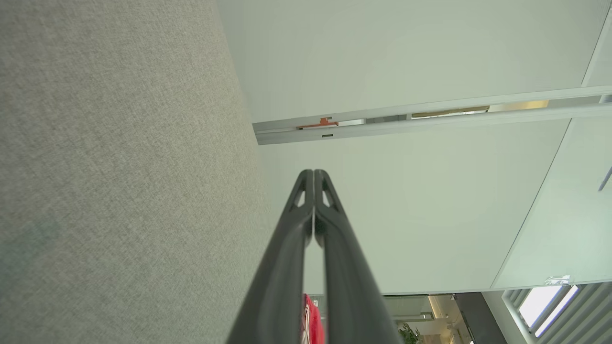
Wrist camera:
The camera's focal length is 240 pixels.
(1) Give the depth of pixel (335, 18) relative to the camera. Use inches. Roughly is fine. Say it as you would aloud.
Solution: twenty-three inches
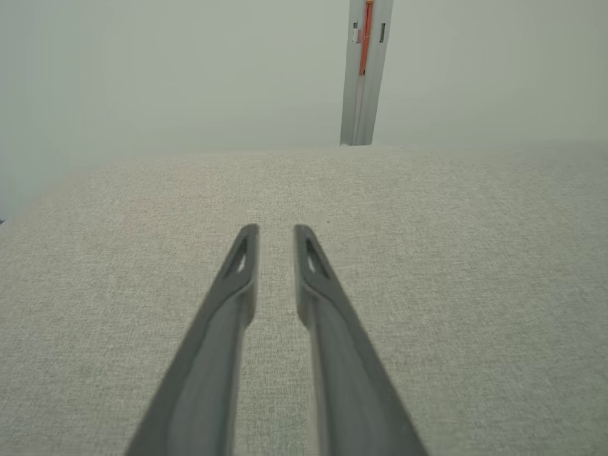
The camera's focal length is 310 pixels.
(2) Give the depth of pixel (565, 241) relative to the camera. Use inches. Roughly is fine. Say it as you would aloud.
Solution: eleven inches
